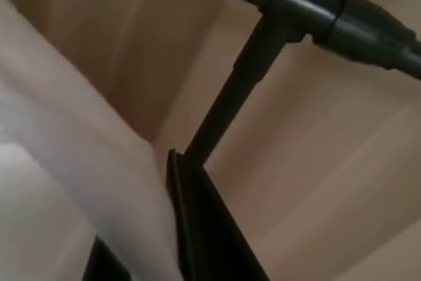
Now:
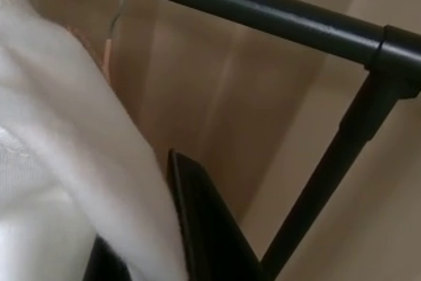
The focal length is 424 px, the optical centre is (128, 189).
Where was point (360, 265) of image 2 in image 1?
[247, 196]
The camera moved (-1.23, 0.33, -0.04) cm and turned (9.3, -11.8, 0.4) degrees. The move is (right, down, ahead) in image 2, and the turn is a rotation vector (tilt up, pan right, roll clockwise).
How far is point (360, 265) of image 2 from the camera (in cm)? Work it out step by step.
In image 1: (247, 196)
Lens distortion: small
Without the rotation = (247, 196) rotated by (-9.3, 11.8, -0.4) degrees = (352, 268)
Disparity in x = 352 - 360 = -8 px, too small to triangulate
Depth by eye ≈ 60.4 cm
